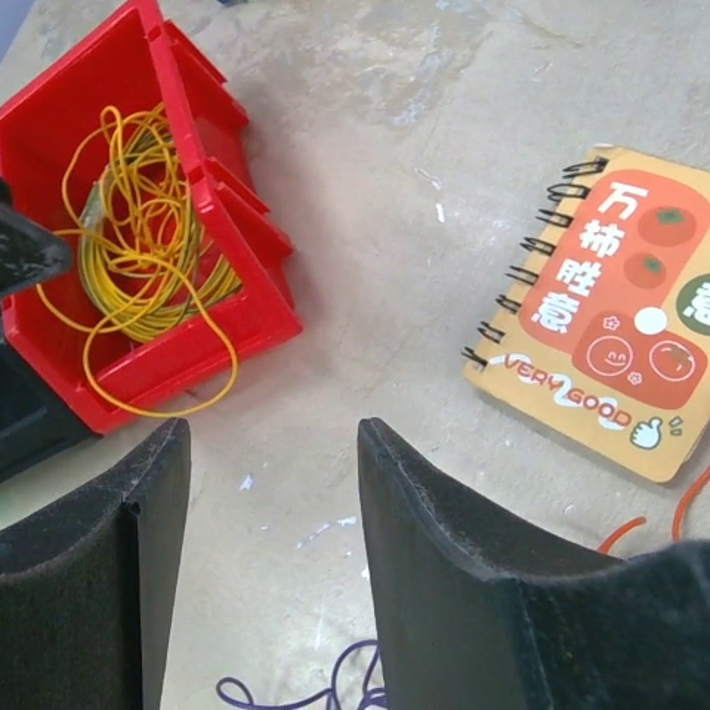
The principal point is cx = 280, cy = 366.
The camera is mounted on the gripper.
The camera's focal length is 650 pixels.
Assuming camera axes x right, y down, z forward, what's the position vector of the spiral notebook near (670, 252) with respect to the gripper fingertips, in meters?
(0.138, -0.055, 0.073)
